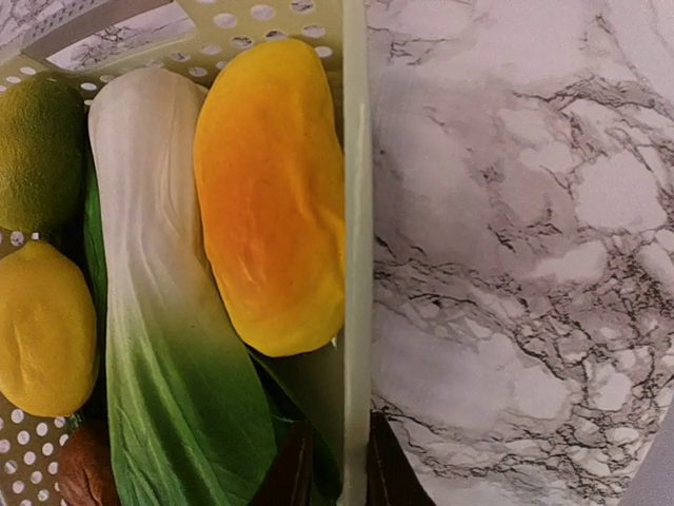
Scanning the camera image from right to left, does the yellow round fruit at (47, 315) show up later than the gripper? Yes
Which side, right or left, should the arm veer to deliberately nudge the yellow round fruit at (47, 315)? Left
